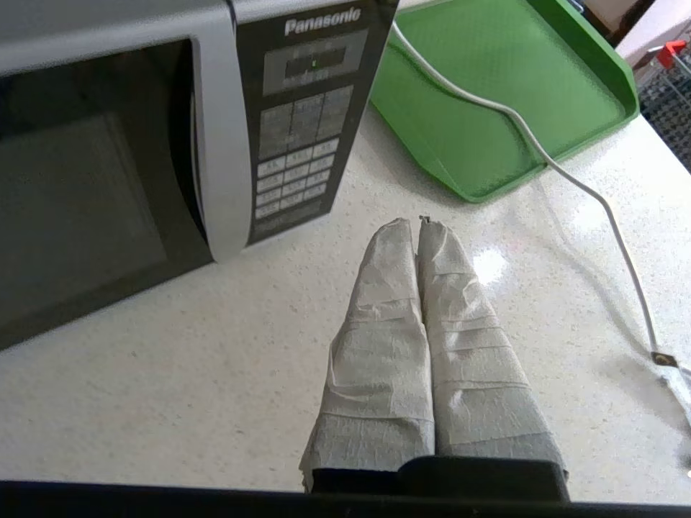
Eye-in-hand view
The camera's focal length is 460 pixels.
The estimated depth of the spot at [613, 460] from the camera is 44 cm.
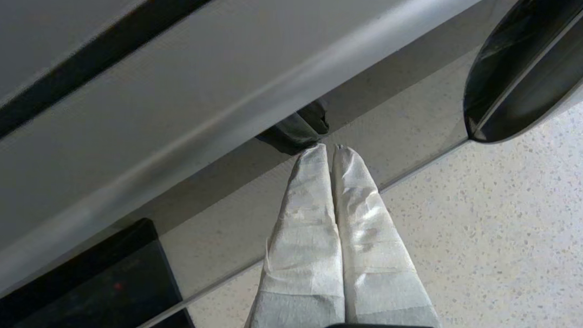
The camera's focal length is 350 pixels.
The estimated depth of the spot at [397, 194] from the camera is 32 cm.
